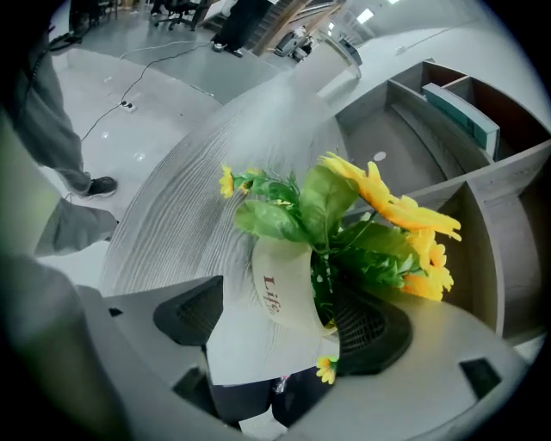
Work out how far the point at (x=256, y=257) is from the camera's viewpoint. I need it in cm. About 12.3 centimetres from the camera.
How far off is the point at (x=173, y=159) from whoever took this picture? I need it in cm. Looks like 10.5 centimetres.
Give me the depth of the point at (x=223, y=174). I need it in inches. Maybe 5.3 inches.
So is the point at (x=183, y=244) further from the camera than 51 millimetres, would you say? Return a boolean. true
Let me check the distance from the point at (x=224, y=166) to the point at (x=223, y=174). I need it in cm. Roughly 1.1 centimetres in a straight line.
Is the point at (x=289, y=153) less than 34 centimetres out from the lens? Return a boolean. true
